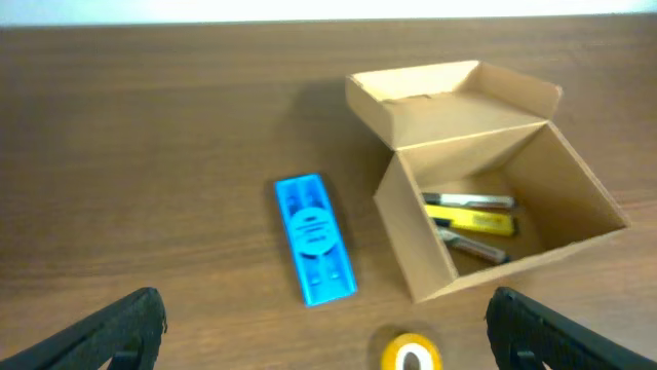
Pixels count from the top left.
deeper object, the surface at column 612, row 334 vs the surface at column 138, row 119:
the surface at column 138, row 119
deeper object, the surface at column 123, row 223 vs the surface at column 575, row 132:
the surface at column 575, row 132
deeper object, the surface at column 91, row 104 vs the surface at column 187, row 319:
the surface at column 91, row 104
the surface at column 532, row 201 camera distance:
41.4 centimetres
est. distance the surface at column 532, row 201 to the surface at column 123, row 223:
48.7 centimetres
